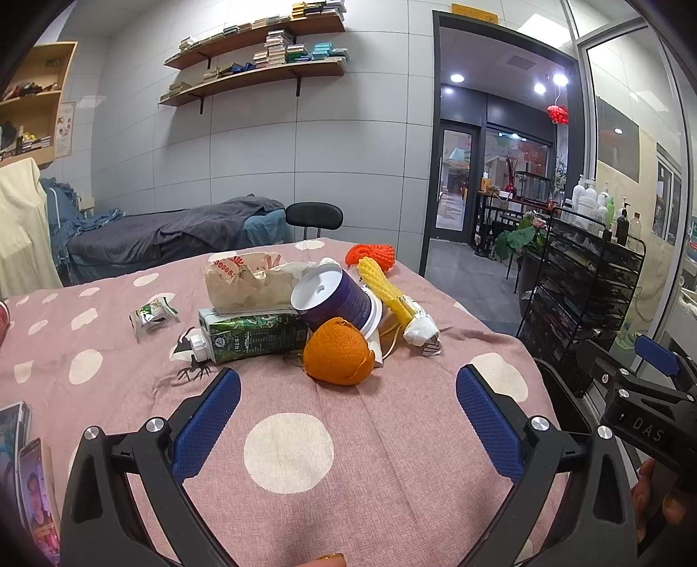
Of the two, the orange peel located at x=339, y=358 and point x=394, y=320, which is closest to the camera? the orange peel located at x=339, y=358
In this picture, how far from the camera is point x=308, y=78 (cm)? approximately 110.4 cm
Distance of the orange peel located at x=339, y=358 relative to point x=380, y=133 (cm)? approximately 133.3 cm
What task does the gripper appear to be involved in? It seems to be about to pick up or clear items from a cluttered table.
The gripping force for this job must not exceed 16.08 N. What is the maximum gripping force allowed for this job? The maximum gripping force allowed is 16.08 N.
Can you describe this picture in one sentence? A two-jawed gripper with blue pads faces a pile of mixed items on a pink polka-dot cloth, with a bed, wall shelves and an open doorway behind.
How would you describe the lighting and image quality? Brightly lit, mostly sharp, with wide-angle distortion
